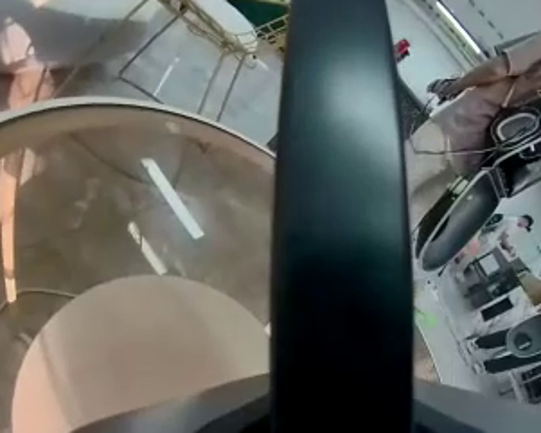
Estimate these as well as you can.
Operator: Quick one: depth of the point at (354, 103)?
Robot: In this image, the depth of the point at (354, 103) is roughly 2.3 inches.
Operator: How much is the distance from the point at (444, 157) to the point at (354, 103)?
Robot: As the crow flies, the point at (444, 157) to the point at (354, 103) is 39.9 inches.
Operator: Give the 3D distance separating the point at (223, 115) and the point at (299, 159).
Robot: Going straight from the point at (223, 115) to the point at (299, 159) covers 55.7 inches.
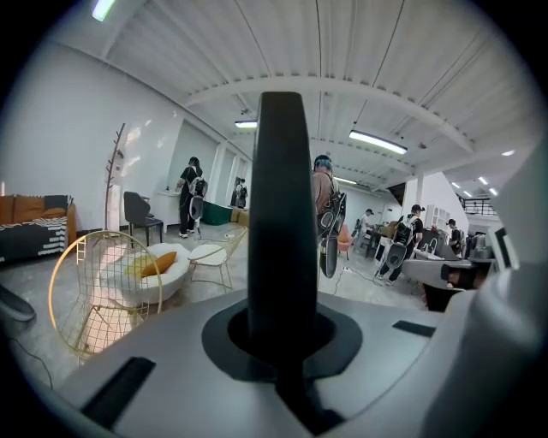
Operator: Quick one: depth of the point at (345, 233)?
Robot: In this image, the depth of the point at (345, 233) is roughly 111.7 inches.
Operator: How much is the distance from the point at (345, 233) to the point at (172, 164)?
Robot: As the crow flies, the point at (345, 233) to the point at (172, 164) is 168.1 inches.
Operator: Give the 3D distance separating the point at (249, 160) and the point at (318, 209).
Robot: Going straight from the point at (249, 160) to the point at (318, 209) covers 151.3 inches.
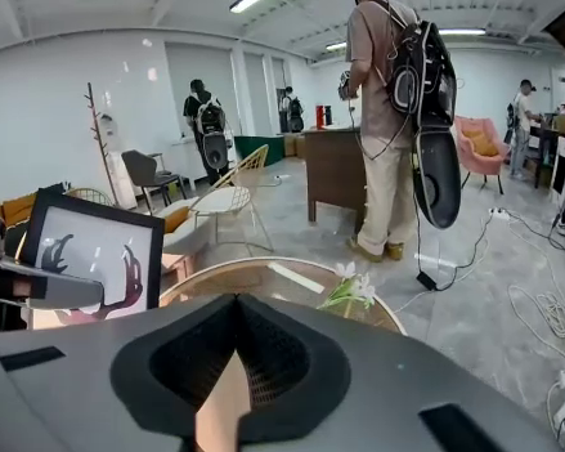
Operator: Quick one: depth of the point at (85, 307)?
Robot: In this image, the depth of the point at (85, 307) is roughly 4.7 inches.
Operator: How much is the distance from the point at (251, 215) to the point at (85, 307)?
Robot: As the crow flies, the point at (251, 215) to the point at (85, 307) is 67.1 inches.
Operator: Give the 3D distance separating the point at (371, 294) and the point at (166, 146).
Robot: Going straight from the point at (371, 294) to the point at (166, 146) covers 122.2 inches.
